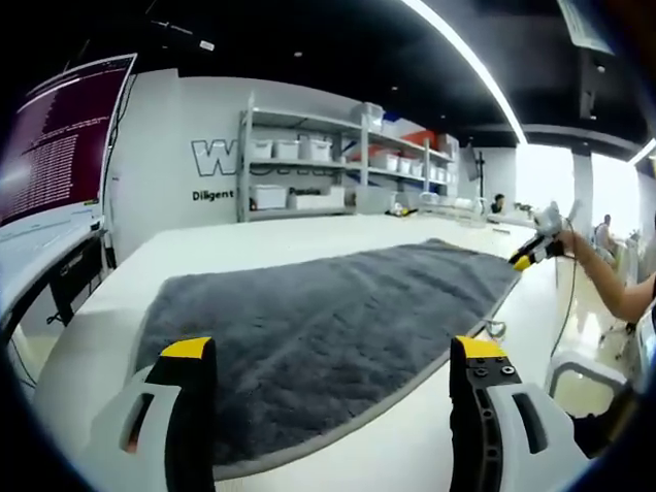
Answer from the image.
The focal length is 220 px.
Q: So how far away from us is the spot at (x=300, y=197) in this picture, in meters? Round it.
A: Approximately 2.54 meters.
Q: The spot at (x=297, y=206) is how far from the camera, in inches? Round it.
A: 100 inches or so.
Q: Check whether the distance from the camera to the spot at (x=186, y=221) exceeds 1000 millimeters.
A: yes
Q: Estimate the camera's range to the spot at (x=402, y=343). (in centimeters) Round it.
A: It's about 19 centimeters away.
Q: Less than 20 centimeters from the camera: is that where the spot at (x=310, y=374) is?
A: yes
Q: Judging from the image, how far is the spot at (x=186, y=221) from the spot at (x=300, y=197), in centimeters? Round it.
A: It's about 145 centimeters.
